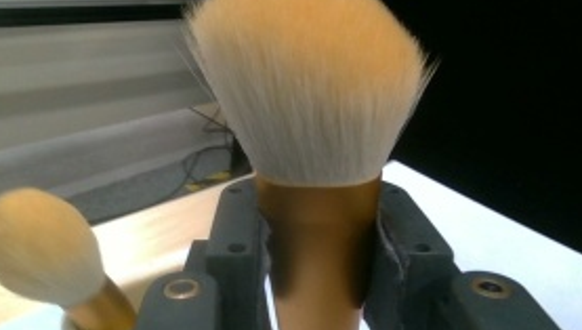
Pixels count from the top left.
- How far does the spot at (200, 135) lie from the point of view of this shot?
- Depth: 2.034 m.
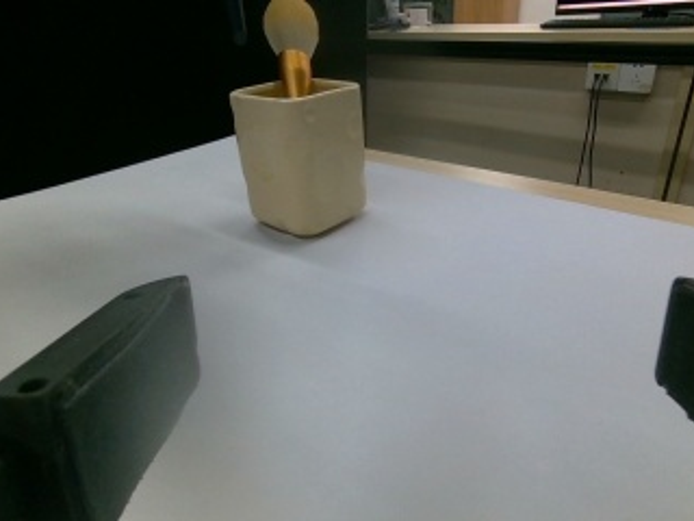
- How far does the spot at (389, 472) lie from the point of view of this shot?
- Depth: 0.187 m.
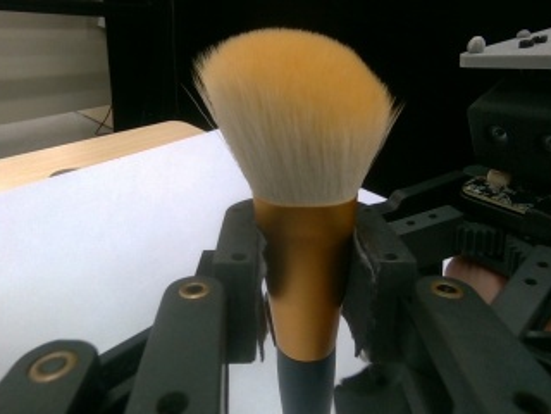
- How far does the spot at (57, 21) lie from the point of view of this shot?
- Depth: 1.327 m.
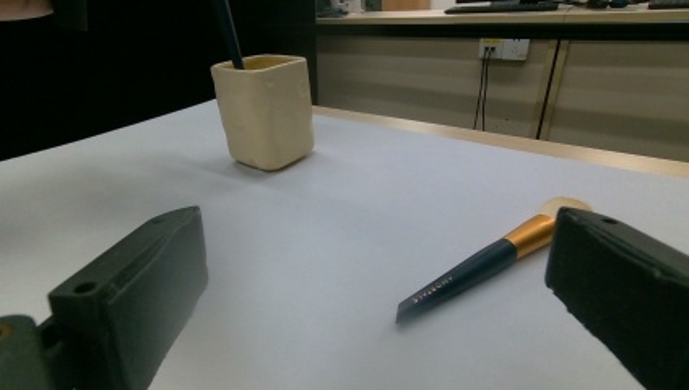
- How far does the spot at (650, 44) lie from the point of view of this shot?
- Depth: 1.091 m.
